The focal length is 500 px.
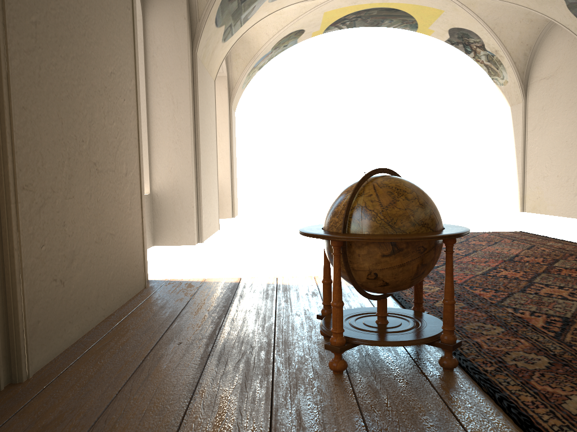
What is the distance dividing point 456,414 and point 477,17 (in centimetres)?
1735

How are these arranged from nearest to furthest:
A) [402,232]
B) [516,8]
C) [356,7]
[402,232] → [516,8] → [356,7]

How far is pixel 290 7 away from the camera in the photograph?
53.3 ft

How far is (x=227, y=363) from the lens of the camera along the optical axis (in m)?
3.75

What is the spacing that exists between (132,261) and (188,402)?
3249mm

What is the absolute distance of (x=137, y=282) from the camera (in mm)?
6196

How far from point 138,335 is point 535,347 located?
10.9 ft

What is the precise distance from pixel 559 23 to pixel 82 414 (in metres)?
16.4

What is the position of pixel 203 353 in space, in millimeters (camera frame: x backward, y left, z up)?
(-3969, 678, -1015)

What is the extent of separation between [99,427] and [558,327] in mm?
3795

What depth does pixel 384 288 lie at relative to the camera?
361 cm

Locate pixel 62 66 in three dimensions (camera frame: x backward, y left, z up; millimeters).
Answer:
(-4177, 1892, 1339)

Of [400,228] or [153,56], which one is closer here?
[400,228]

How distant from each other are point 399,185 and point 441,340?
114 centimetres

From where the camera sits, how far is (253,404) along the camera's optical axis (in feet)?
10.0

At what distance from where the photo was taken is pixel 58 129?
408cm

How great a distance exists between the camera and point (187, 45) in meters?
10.5

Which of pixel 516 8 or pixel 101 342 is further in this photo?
pixel 516 8

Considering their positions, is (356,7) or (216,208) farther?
(356,7)

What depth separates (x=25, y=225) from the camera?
139 inches

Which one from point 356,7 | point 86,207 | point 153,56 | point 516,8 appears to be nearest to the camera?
point 86,207

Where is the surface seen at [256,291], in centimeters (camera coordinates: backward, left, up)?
(-620, 40, -81)

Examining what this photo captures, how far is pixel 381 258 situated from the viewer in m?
3.43
